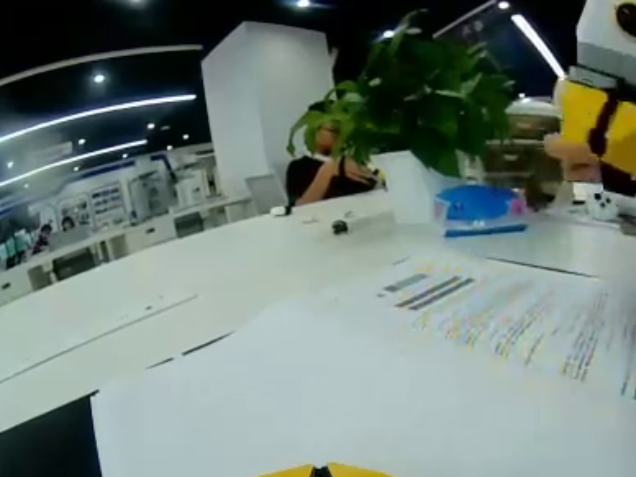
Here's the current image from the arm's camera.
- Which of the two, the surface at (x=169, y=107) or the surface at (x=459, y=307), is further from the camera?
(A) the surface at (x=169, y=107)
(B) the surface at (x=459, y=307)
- (A)
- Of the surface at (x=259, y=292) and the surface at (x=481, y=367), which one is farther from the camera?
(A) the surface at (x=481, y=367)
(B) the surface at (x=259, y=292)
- (B)
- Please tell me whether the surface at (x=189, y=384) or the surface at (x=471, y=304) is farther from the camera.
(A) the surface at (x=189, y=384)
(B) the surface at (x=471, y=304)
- (B)
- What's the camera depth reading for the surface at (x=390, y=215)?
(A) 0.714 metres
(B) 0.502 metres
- (A)
